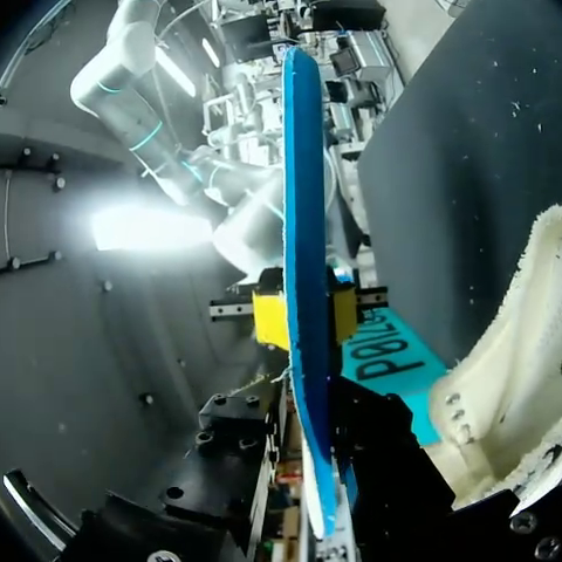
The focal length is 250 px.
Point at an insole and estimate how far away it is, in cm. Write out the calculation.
Position in the image: (303, 234)
Edge pixels: (285, 293), (327, 292)
Span in pixels = sqrt((327 - 285)**2 + (293 - 292)**2) = 42 px
Physical span ~ 1.2 cm
Distance from the camera = focal length * physical span / span in pixels = 250 * 1.2 / 42 = 7.1 cm
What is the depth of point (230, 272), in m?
5.907
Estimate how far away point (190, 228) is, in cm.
288.9
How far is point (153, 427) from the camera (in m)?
2.249
